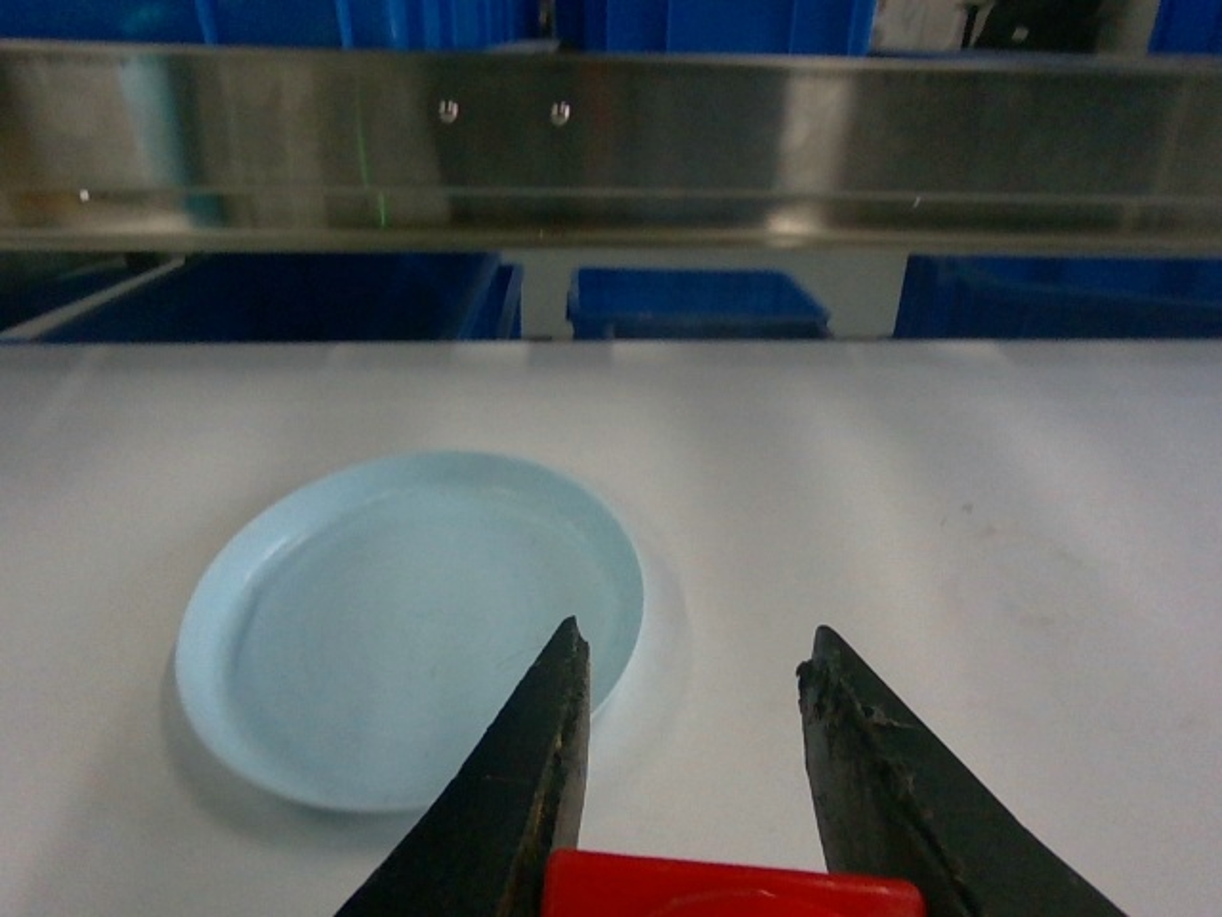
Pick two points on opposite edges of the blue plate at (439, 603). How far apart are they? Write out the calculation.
Real size ~ 18.5 cm
Edges: (199, 739), (608, 509)
Size in the image = sqrt((608 - 199)**2 + (739 - 509)**2) = 469 px
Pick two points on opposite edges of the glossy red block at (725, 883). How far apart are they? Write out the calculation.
Real size ~ 3.2 cm
Edges: (547, 883), (909, 883)
Size in the image = 909 - 547 = 362 px
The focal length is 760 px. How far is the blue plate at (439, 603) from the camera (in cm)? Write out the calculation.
Depth = focal length * real size / size in the image = 760 * 18.5 / 469 = 30.0 cm
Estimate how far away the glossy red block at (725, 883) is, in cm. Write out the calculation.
Depth = focal length * real size / size in the image = 760 * 3.2 / 362 = 6.7 cm
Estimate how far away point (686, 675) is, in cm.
31.0
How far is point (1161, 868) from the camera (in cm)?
25.4
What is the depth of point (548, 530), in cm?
36.4
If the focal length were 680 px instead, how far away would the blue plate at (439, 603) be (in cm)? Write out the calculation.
Depth = focal length * real size / size in the image = 680 * 18.5 / 469 = 26.8 cm
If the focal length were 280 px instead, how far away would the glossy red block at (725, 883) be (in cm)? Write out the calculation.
Depth = focal length * real size / size in the image = 280 * 3.2 / 362 = 2.5 cm
